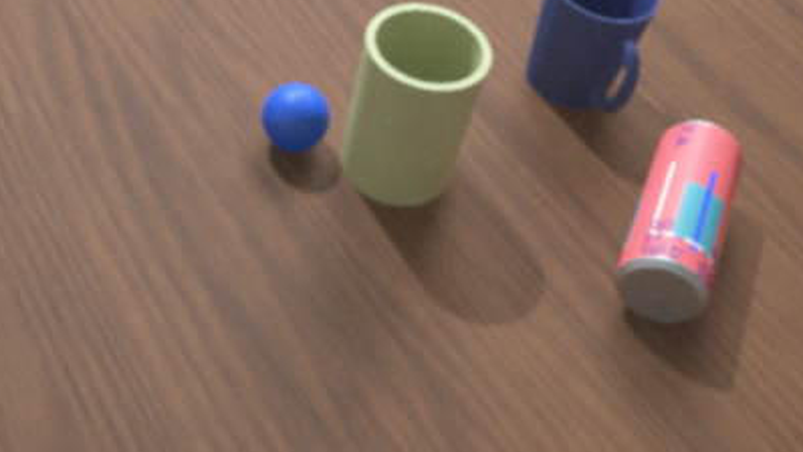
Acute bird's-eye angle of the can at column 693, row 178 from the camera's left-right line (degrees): 68
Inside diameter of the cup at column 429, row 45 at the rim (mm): 64
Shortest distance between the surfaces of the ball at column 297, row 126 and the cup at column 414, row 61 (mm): 11
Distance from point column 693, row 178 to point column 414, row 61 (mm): 183
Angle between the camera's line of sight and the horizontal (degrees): 49
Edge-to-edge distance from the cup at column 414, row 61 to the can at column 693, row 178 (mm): 114
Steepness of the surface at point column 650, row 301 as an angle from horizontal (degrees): 90
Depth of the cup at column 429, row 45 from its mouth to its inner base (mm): 94
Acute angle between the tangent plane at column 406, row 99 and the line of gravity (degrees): 0
